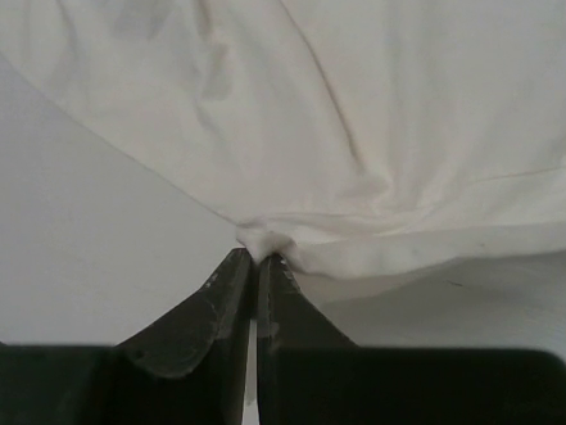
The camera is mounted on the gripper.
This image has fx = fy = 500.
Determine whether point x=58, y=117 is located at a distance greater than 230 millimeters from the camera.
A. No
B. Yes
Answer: B
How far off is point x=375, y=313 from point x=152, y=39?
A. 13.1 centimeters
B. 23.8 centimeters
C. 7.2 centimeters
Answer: B
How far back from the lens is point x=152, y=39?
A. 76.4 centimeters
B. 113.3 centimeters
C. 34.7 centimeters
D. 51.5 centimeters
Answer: C
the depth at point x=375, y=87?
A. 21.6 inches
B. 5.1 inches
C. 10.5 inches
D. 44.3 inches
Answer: C
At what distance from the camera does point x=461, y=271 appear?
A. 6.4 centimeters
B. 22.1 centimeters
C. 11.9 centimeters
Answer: B
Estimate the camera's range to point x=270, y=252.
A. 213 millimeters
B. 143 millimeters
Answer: B
